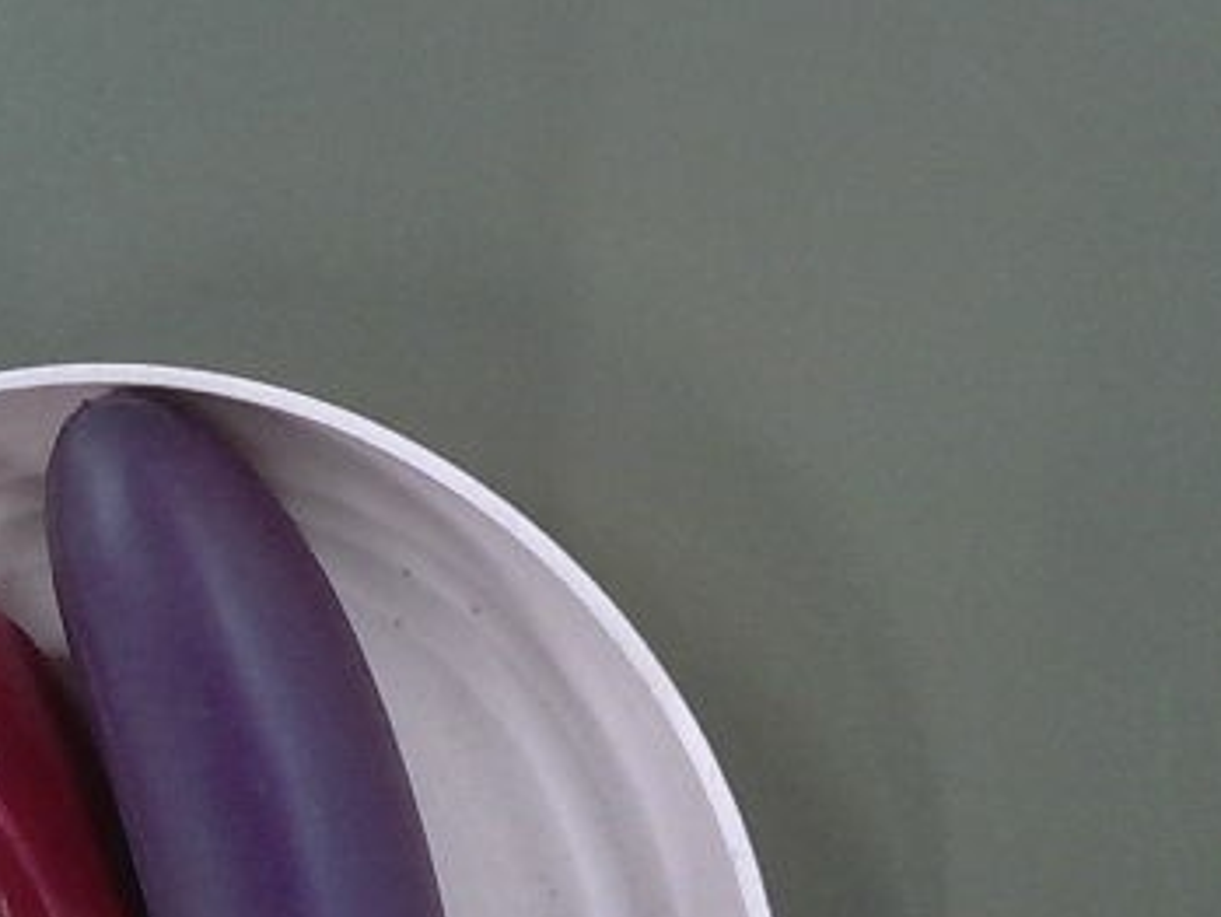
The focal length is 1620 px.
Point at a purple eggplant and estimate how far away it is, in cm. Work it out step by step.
Pixel: (253, 771)
Opposite edges: (139, 870), (416, 812)
Apparent span = sqrt((416 - 139)^2 + (870 - 812)^2) = 283 px
True span: about 3.8 cm
Distance from the camera = focal length * true span / apparent span = 1620 * 3.8 / 283 = 21.8 cm
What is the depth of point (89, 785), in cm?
23.2
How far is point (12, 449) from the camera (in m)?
0.246
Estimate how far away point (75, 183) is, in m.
0.270
